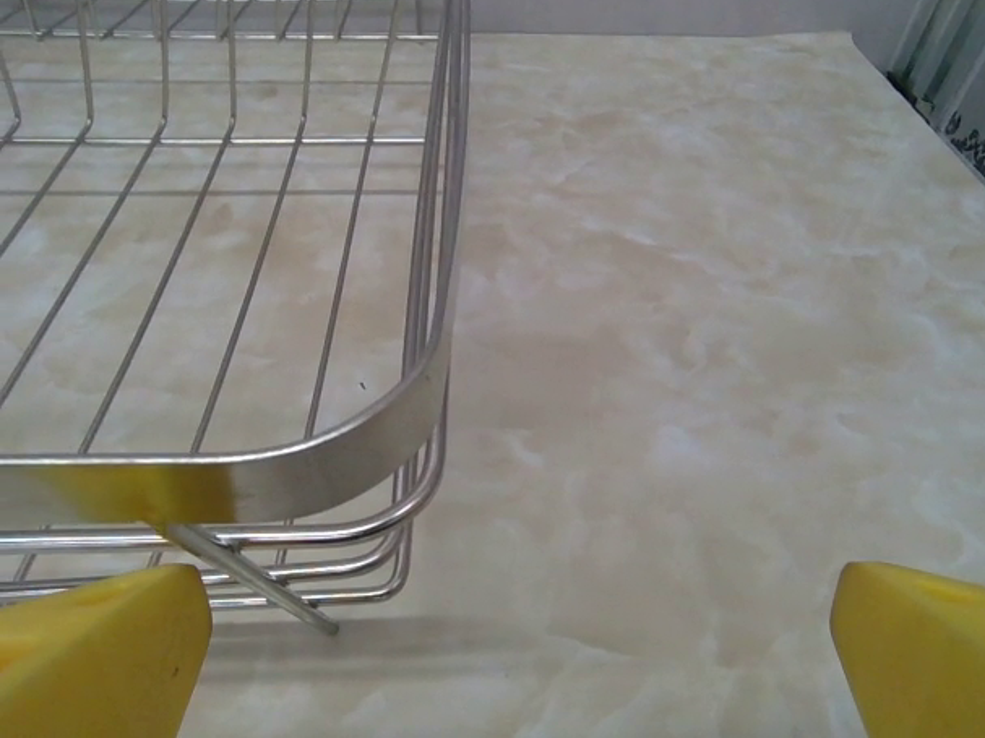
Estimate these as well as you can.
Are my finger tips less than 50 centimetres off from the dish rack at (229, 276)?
Yes
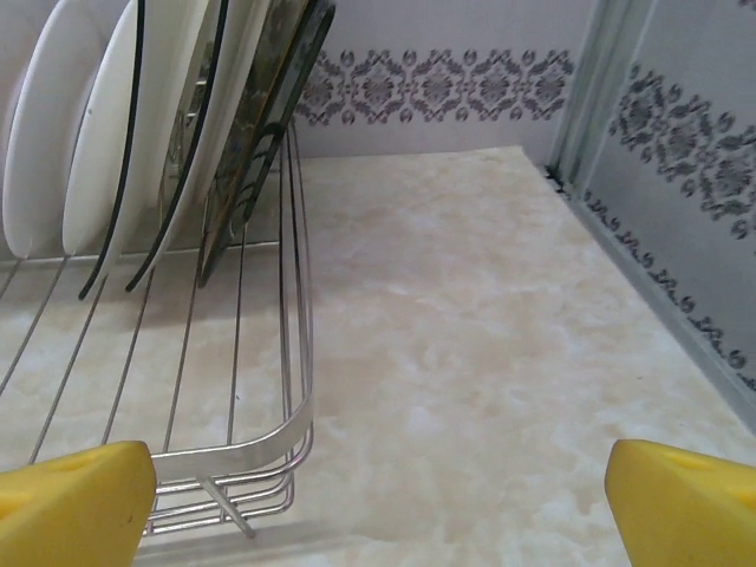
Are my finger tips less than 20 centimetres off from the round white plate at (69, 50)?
No
